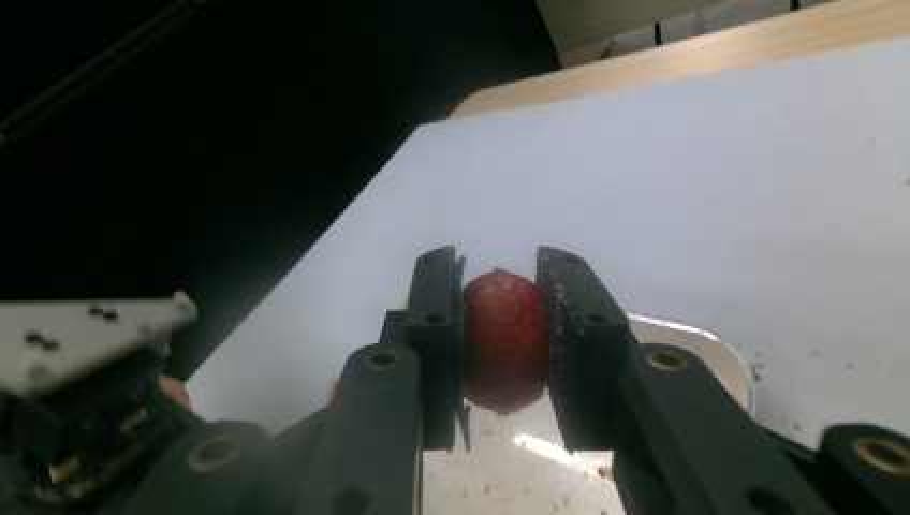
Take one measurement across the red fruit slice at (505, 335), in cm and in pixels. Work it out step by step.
Real span ≈ 3.1 cm
Edges: (505, 271), (505, 415)
Span in the image = 415 − 271 = 144 px
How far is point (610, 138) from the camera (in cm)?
35.1
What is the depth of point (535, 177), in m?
0.374
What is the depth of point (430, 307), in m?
0.084
